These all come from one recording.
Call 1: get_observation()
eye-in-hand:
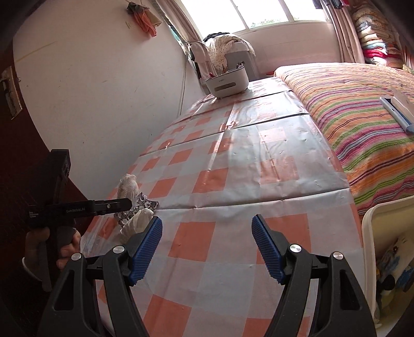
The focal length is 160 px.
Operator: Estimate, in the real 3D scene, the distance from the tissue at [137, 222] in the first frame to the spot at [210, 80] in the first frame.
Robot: Roughly 28.5 in in a straight line.
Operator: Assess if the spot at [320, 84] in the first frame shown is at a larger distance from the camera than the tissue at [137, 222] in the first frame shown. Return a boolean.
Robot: true
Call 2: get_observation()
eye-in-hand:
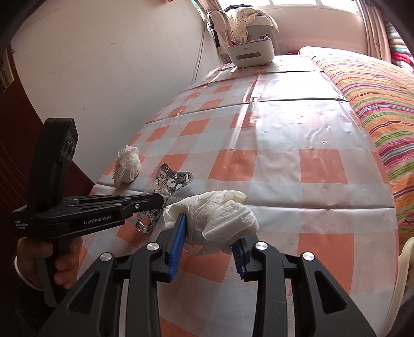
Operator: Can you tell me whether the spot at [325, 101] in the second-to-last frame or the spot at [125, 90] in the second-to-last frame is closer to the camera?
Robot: The closer one is the spot at [325, 101] in the second-to-last frame.
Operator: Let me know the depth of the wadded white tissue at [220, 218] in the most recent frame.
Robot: The camera is 3.6 in from the wadded white tissue at [220, 218] in the most recent frame.
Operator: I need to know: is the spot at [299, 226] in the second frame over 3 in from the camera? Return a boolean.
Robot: true
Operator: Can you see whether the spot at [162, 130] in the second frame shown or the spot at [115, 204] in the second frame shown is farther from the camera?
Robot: The spot at [162, 130] in the second frame shown is the more distant one.
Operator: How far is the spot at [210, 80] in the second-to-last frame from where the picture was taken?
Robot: The spot at [210, 80] in the second-to-last frame sits about 26.8 in away.
